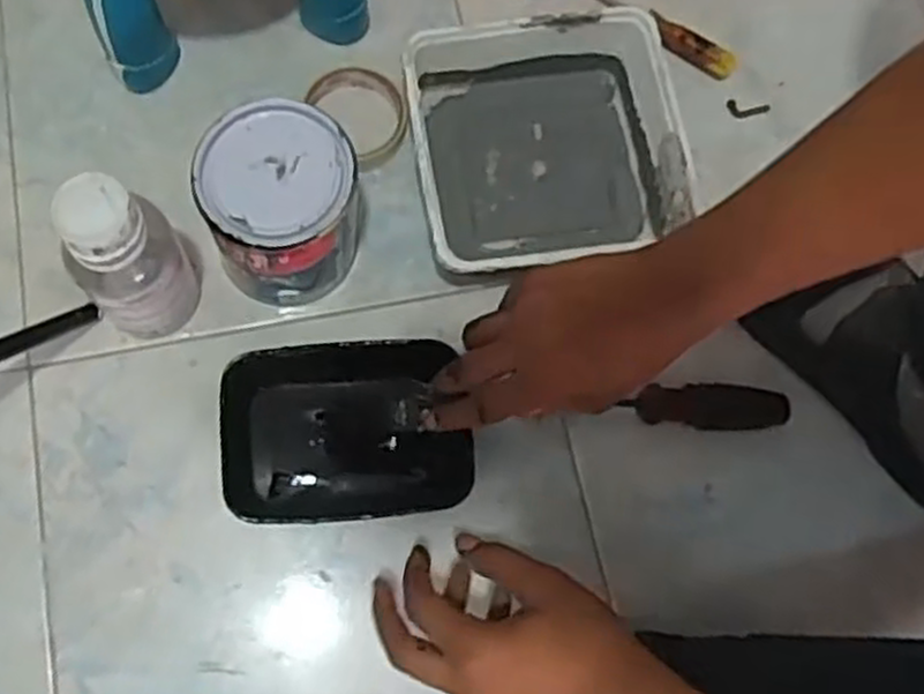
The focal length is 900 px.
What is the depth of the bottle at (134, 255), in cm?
61.8
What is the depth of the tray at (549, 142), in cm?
69.9
